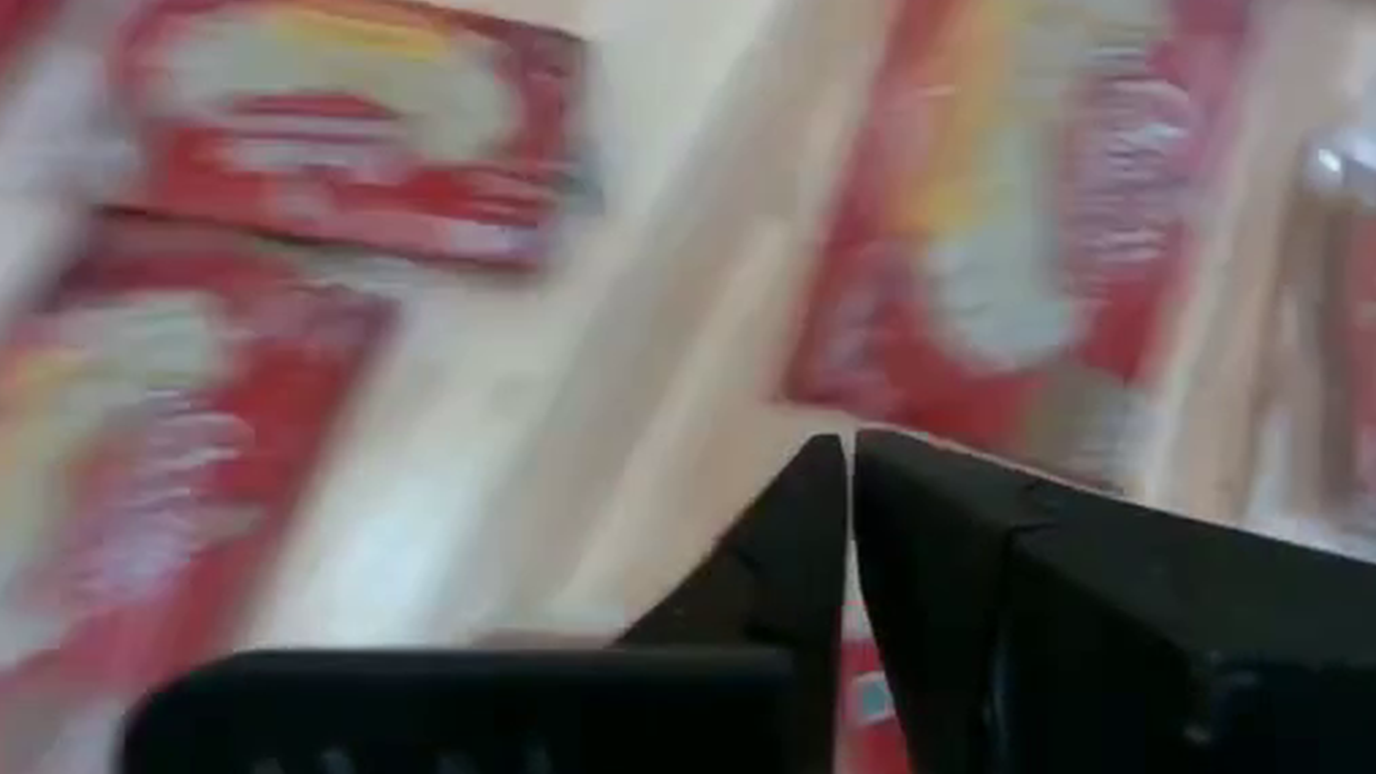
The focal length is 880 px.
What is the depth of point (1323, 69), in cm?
45.4
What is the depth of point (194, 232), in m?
0.295
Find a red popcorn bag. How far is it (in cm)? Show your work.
Pixel: (1040, 148)
Endpoints: (875, 102), (1204, 196)
Apparent span = sqrt((1204 - 875)^2 + (196 - 102)^2) = 342 px
Real span: about 16.1 cm
Distance from the camera = focal length * real span / apparent span = 880 * 16.1 / 342 = 41.4 cm
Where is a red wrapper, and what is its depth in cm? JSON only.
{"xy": [93, 498], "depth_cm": 25.4}
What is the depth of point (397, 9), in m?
0.339
